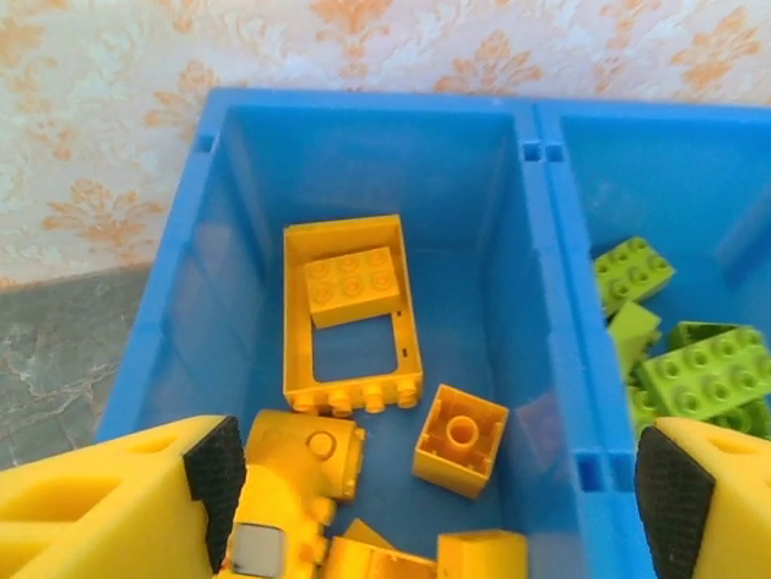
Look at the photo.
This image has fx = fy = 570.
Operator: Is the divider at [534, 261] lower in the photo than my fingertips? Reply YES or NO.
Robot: NO.
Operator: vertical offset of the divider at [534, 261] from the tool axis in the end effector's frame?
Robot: Down: 3.6 cm.
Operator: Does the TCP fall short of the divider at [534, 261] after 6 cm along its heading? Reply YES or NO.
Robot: YES.
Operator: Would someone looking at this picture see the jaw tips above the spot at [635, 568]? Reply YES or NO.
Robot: YES.
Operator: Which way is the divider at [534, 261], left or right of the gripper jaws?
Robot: Right.
